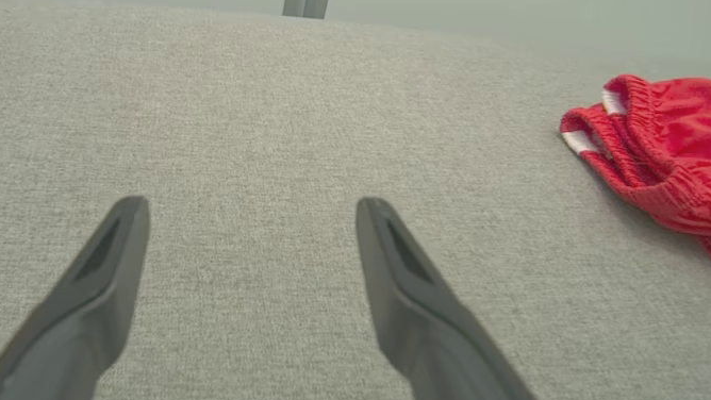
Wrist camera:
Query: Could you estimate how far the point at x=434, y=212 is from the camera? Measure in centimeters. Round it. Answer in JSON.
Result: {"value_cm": 26}
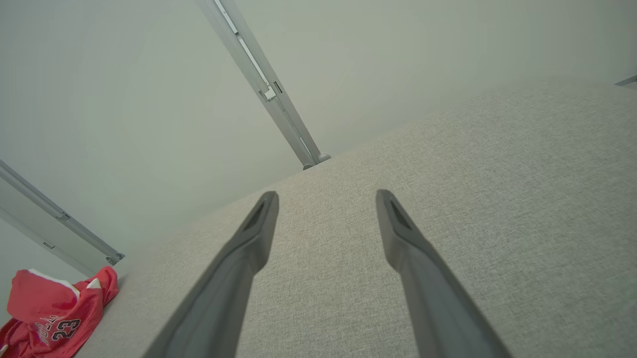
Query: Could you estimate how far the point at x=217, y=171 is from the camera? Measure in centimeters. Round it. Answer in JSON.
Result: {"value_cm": 78}
